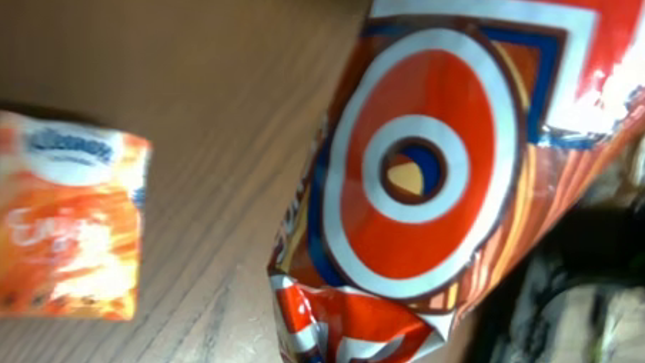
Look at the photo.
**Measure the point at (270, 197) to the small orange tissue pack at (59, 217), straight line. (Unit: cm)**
11.3 centimeters

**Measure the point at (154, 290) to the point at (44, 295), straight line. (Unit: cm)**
5.7 centimeters

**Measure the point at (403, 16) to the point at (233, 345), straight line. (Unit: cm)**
20.5 centimeters

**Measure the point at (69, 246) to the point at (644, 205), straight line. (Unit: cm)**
33.1 centimeters

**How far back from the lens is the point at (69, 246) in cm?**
16.6 centimeters

